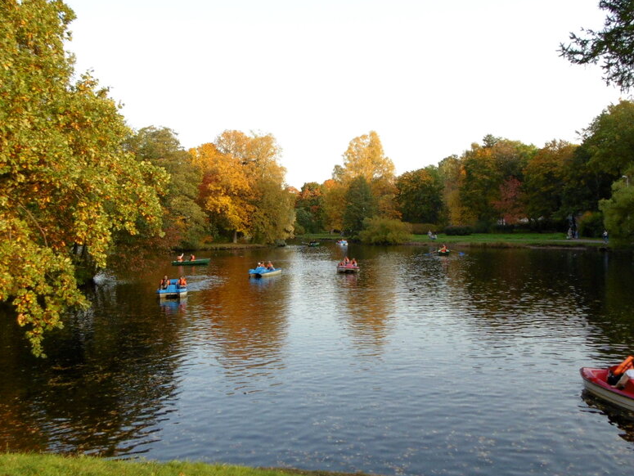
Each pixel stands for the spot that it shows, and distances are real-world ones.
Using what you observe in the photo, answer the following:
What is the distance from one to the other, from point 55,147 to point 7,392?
34.9ft

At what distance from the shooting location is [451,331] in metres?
29.1

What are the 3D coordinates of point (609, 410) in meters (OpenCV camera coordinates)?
(8.23, 4.85, 17.11)

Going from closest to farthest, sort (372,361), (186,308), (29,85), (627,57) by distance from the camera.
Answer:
(29,85), (627,57), (372,361), (186,308)

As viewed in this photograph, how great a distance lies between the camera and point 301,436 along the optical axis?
15.8 meters

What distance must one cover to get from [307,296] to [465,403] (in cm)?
2516

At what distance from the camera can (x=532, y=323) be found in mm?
30472

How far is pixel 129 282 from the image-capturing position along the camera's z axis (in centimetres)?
5127

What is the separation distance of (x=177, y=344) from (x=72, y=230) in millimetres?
12206

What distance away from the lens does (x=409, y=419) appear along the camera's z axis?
16.9 meters

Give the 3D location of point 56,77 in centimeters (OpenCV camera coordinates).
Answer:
(-631, -390, 1467)

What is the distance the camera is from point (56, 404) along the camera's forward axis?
1861cm

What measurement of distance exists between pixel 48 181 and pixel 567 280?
42.2m

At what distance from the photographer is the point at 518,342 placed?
26.3 meters

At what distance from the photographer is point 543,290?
41750 millimetres

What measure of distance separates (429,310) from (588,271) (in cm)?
2400

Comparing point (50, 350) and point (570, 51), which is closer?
point (570, 51)

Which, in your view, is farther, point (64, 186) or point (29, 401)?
point (29, 401)

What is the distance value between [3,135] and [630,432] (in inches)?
635

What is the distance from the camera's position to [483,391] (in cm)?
1933

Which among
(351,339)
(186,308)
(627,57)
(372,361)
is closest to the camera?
(627,57)

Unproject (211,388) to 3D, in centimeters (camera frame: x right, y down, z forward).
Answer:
(-346, 495, 2024)
